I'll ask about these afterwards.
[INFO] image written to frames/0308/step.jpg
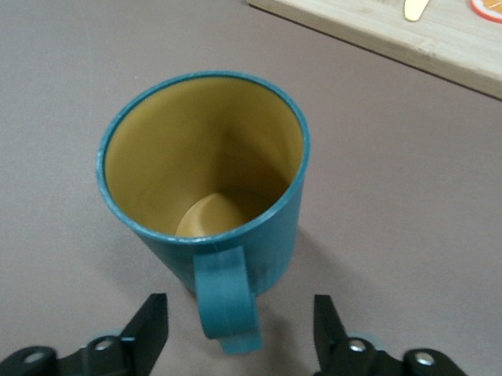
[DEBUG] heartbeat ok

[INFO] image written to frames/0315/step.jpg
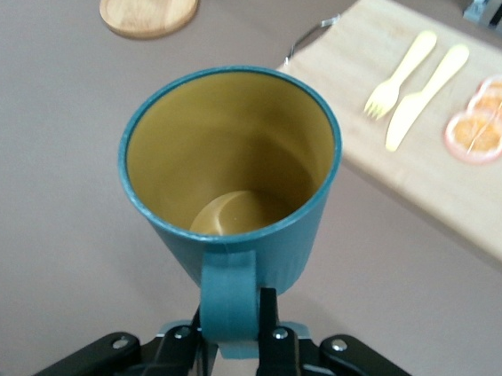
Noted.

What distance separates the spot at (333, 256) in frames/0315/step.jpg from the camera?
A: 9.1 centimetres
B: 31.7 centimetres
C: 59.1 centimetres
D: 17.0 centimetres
B
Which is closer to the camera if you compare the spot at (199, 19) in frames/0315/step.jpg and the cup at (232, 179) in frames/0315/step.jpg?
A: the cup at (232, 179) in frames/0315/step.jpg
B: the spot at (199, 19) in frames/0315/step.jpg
A
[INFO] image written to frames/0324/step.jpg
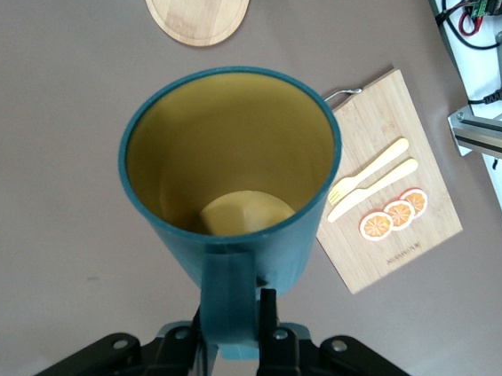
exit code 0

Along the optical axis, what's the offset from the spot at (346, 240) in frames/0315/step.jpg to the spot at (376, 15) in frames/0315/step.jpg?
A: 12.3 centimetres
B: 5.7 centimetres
A
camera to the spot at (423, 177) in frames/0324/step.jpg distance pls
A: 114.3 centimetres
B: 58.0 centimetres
B
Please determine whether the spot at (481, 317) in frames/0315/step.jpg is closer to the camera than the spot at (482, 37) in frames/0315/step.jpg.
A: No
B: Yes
B
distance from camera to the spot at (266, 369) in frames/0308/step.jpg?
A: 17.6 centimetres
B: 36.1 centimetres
A
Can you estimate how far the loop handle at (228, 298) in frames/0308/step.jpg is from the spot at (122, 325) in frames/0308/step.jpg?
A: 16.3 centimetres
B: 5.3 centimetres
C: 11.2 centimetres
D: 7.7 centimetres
C
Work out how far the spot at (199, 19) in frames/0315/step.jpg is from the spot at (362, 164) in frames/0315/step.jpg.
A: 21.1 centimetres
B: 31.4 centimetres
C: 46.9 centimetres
B
